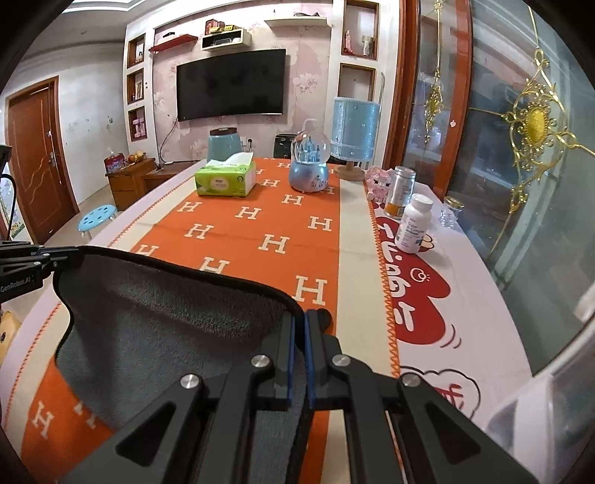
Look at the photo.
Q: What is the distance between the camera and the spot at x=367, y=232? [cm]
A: 42.3
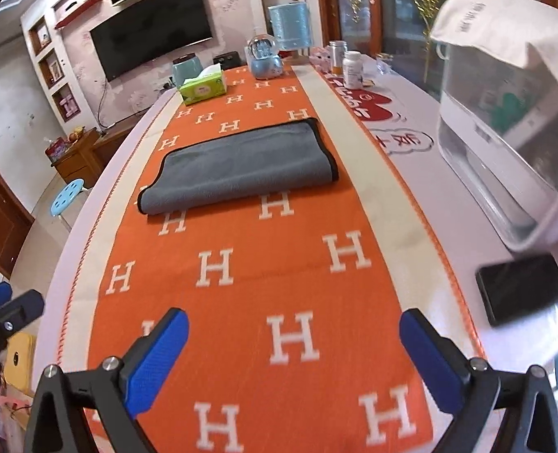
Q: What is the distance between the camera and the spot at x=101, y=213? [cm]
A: 40.4
